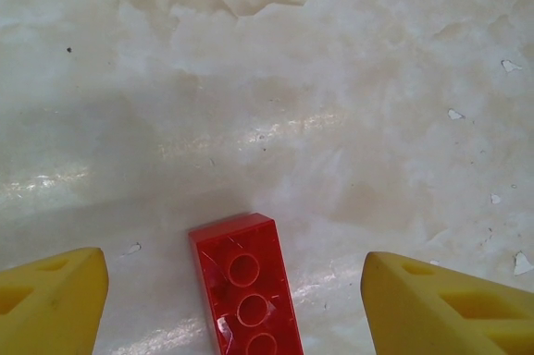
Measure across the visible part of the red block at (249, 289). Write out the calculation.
True size ≈ 3.2 cm
Edges: (206, 300), (287, 281)
Size in the image = √((287 - 206)² + (300 - 281)²) = 83 px
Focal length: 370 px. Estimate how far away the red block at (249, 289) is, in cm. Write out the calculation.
Depth = focal length × true size / size in the image = 370 × 3.2 / 83 = 14.3 cm
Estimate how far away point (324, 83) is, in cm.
17.6
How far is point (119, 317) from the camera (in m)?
0.145
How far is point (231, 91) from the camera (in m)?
0.163
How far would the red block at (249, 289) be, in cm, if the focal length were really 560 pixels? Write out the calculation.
Depth = focal length × true size / size in the image = 560 × 3.2 / 83 = 21.6 cm
